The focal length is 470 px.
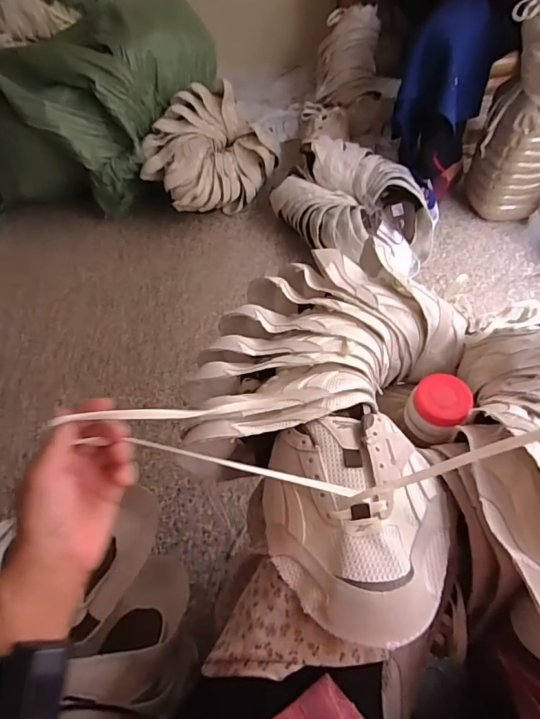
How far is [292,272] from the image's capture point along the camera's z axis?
0.629 m

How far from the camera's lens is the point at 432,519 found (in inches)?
15.53

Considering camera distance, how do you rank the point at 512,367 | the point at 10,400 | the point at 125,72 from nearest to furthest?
the point at 512,367, the point at 10,400, the point at 125,72

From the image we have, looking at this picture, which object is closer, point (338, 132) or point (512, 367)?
point (512, 367)

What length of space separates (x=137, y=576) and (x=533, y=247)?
1202mm

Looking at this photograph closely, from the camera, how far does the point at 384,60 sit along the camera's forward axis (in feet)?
4.994

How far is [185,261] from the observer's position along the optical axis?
1263mm

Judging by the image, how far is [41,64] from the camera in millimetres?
1174

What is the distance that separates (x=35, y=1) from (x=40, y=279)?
2.913 feet

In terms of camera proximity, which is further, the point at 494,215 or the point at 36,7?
the point at 36,7

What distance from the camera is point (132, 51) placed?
3.927 ft

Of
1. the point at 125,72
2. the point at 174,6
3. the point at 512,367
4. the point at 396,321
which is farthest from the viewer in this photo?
the point at 174,6

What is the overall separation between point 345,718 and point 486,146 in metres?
1.274

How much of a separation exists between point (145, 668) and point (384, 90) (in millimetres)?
1800

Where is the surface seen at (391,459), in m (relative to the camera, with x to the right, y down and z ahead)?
(0.110, 0.090, 0.419)

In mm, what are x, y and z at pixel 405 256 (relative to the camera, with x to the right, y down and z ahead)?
(338, -258, 1163)

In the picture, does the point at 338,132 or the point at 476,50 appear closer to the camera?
the point at 476,50

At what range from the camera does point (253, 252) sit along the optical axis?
1257 millimetres

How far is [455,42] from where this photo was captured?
1006 millimetres

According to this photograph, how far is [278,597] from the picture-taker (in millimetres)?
370

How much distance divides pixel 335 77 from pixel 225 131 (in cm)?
44.5

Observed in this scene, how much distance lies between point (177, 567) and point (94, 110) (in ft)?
3.736

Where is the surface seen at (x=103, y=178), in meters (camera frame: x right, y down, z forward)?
(-0.443, -0.481, 1.234)
